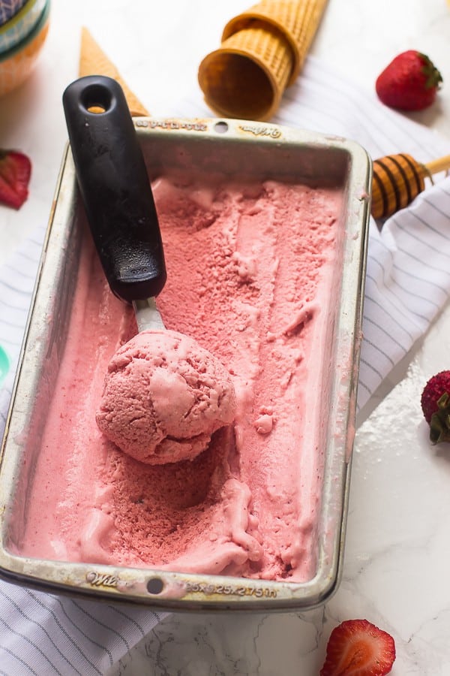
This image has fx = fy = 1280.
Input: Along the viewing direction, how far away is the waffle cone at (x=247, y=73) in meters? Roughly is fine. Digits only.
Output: 0.63
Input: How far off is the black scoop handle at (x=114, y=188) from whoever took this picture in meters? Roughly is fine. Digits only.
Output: 0.53
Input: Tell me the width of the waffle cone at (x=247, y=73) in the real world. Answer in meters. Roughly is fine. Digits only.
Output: 0.05
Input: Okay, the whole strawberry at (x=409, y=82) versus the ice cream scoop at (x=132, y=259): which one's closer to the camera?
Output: ice cream scoop
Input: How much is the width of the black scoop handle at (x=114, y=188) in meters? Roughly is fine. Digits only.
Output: 0.03
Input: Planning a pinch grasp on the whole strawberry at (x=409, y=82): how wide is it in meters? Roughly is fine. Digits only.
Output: 0.03
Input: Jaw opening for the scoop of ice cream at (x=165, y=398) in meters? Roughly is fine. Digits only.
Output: 0.05
